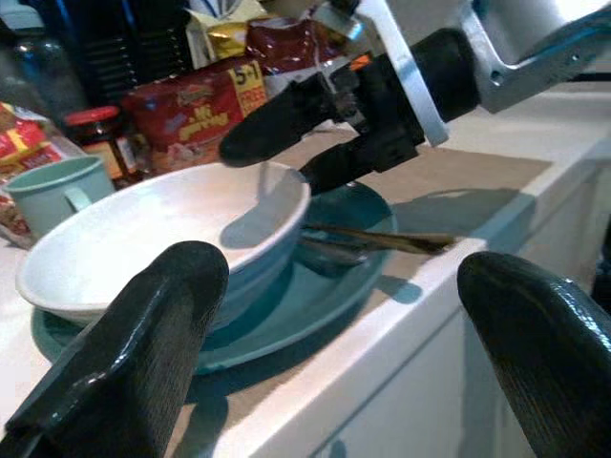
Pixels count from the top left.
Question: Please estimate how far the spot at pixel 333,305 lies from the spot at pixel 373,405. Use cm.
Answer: 9.8

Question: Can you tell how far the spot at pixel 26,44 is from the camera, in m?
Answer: 0.456

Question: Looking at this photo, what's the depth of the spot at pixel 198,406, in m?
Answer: 0.184

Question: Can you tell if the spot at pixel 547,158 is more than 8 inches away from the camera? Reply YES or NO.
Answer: YES

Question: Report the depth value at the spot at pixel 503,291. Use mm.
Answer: 83

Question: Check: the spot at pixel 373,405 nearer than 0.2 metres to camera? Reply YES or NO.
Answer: NO

